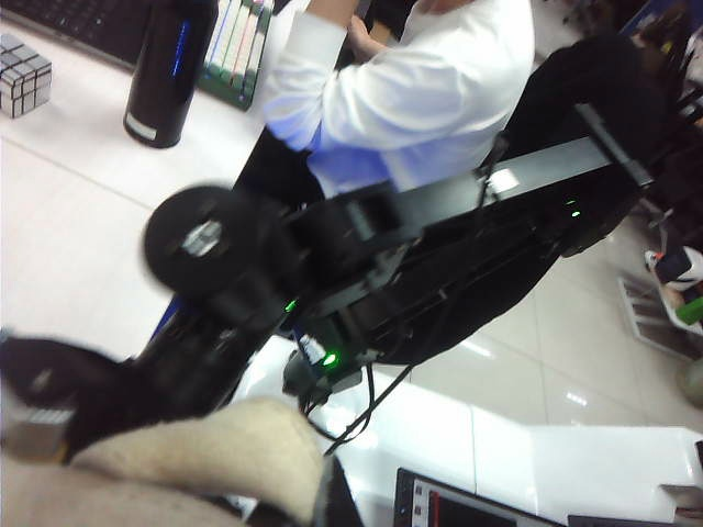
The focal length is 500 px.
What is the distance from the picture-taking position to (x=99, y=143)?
0.637 m

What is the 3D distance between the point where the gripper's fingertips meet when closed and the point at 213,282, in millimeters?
163

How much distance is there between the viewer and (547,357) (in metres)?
2.040

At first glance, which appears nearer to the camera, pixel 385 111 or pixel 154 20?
pixel 154 20

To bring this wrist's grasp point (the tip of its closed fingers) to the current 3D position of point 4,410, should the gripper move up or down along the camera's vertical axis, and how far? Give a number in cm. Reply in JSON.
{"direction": "down", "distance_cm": 2.8}

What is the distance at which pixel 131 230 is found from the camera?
1.936ft

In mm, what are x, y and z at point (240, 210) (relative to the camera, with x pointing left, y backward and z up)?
(62, -256, 28)

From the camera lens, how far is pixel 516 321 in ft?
6.821

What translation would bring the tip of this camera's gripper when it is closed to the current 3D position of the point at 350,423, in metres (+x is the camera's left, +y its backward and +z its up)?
(0.003, -0.497, -0.150)

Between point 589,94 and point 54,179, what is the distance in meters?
0.777

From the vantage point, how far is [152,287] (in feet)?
1.843

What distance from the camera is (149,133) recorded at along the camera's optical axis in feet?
2.155

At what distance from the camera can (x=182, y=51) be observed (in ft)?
1.897

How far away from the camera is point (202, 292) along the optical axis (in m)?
0.241

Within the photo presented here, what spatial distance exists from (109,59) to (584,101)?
72.5 cm

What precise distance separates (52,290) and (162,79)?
27.6cm

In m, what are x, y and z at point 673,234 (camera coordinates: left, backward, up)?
(-1.805, -2.893, 0.176)

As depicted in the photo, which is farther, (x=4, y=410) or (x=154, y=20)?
(x=154, y=20)

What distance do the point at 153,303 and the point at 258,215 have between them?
35.1cm

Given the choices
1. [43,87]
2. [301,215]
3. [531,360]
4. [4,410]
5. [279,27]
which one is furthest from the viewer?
[531,360]

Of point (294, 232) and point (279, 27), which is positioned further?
point (279, 27)

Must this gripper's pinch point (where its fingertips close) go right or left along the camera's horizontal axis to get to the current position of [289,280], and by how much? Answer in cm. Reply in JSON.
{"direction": "left", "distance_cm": 3.3}

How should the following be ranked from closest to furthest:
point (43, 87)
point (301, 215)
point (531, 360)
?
point (301, 215)
point (43, 87)
point (531, 360)

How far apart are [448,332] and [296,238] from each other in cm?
68.9

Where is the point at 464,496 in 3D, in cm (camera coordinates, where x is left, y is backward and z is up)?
(-11.3, -54.8, -25.4)

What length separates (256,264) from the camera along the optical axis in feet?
0.817

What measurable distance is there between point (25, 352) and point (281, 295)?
0.418 ft
